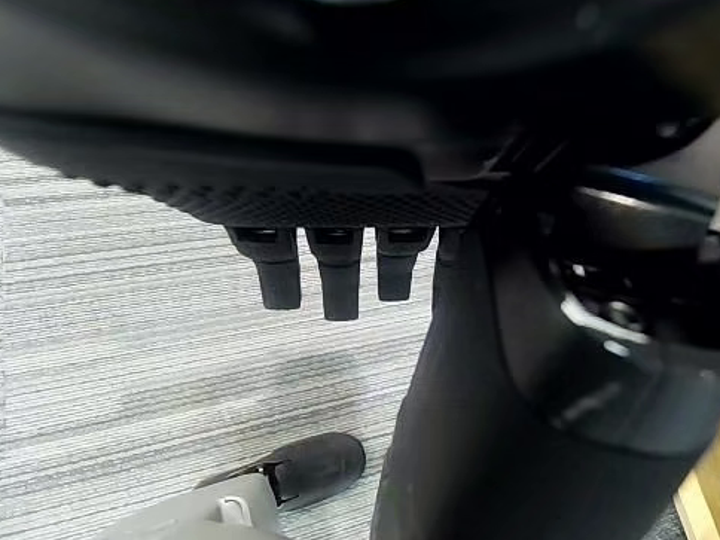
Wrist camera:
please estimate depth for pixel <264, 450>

It's about 52.9 cm away.

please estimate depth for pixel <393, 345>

It's about 57.2 cm away.

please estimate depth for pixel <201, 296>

It's about 56.1 cm away.

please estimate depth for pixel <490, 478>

It's about 7.0 cm away.

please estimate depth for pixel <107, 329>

It's about 54.3 cm away.

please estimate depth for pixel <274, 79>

It's about 5.4 cm away.

